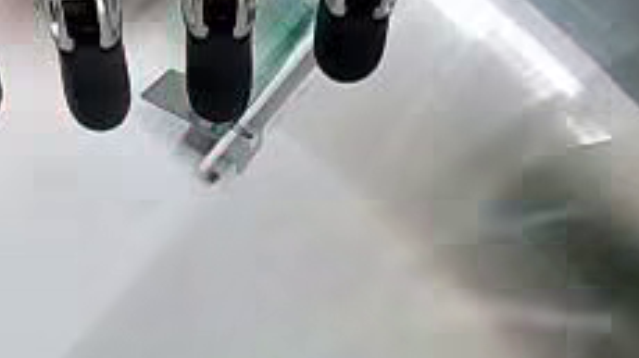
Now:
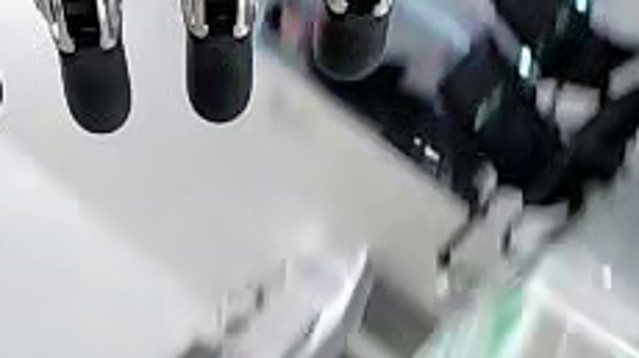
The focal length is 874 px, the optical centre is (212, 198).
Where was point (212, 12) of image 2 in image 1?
on the gripper
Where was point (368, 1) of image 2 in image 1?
on the gripper
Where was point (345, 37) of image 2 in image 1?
on the gripper
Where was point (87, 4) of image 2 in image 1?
on the gripper
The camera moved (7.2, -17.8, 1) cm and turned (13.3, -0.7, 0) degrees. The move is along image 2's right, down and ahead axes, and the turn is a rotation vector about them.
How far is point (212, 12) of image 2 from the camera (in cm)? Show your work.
Same point in image 1: it moves with the camera, so can't triangulate
Estimated depth ≈ 15.8 cm
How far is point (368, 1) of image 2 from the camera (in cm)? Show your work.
Same point in image 1: it moves with the camera, so can't triangulate
Estimated depth ≈ 15.1 cm
